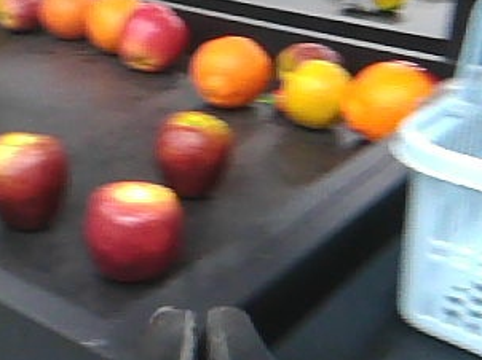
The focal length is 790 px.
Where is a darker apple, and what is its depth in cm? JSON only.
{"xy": [193, 139], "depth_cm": 73.4}
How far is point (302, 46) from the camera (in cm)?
103.9
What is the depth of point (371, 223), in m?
0.630
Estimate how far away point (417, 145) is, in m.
0.516
